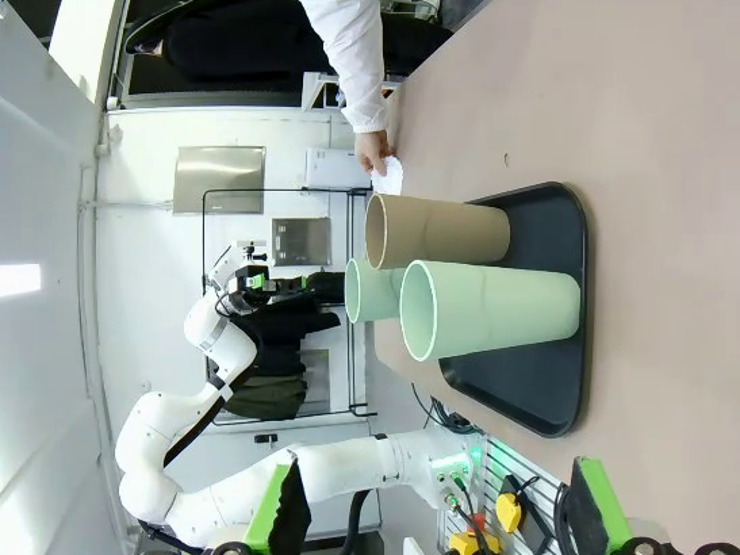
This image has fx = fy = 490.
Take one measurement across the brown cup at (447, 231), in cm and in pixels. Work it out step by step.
Actual size ~ 16.9 cm
Endpoints: (365, 231), (509, 231)
Size in the image = 509 - 365 = 144 px
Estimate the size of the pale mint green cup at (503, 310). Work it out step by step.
Actual size ~ 17.0 cm
Endpoints: (399, 310), (579, 310)
Size in the image = 579 - 399 = 180 px
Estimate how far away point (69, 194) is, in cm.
281.3
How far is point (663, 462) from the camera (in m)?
0.361
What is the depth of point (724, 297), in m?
0.304
